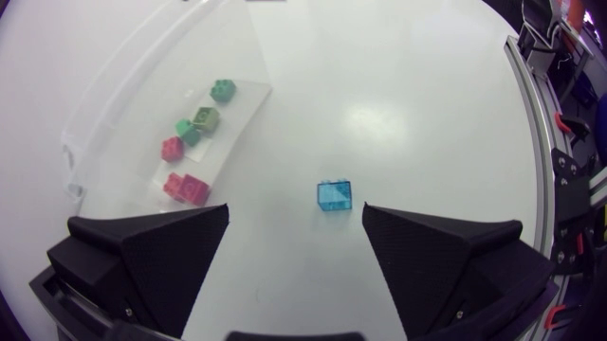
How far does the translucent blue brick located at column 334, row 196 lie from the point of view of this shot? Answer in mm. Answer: 191 mm
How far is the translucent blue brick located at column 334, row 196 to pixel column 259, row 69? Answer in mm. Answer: 194 mm
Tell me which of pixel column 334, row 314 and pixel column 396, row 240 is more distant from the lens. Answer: Pixel column 334, row 314
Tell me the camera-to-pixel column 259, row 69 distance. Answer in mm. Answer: 274 mm
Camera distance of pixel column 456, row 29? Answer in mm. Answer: 293 mm
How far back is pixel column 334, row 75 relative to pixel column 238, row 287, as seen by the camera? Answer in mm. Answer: 100 mm
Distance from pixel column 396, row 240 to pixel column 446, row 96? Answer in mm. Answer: 265 mm
